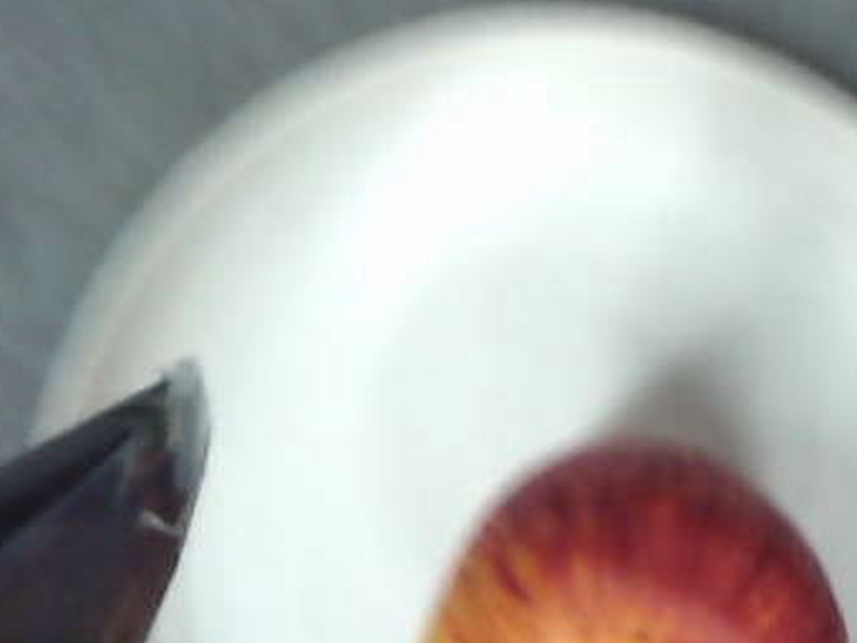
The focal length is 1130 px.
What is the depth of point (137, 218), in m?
0.256
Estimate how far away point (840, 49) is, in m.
0.247
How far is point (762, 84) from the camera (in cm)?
22.0
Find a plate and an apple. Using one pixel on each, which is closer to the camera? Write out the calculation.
Plate: at (510, 235), depth ≈ 24.1 cm
Apple: at (638, 588), depth ≈ 16.2 cm
Compare the depths: 16.2 < 24.1
Closer to the camera: apple
